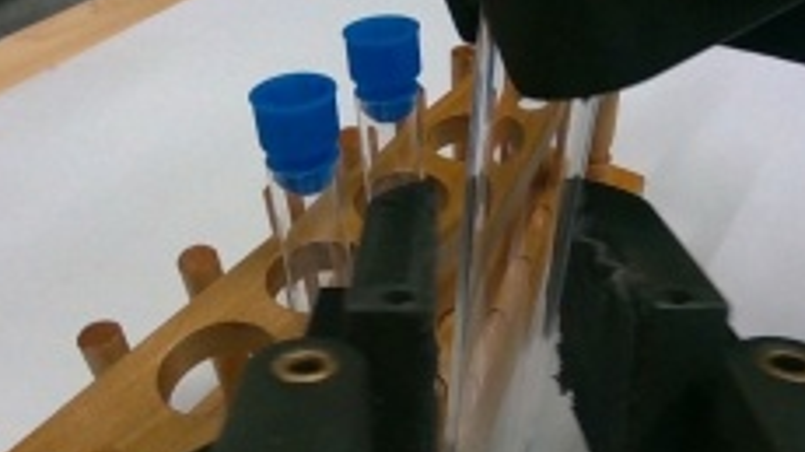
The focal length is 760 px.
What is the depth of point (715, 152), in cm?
34.1
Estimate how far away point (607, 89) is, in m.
0.074
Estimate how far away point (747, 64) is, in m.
0.401
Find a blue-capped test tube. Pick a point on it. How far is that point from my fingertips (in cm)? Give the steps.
Where the fingertips would meet: pixel (500, 266), depth ≈ 11.2 cm
Blue-capped test tube: pixel (292, 99), depth ≈ 14.4 cm
Forward = object depth - fingertip depth = 14.4 - 11.2 = 3.2 cm
Right of the fingertips ≈ -3.6 cm
Down from the fingertips ≈ -3.0 cm
Total distance = √(forward² + right² + down²) = √(3.2² + (-3.6)² + (-3.0)²) = 5.7 cm
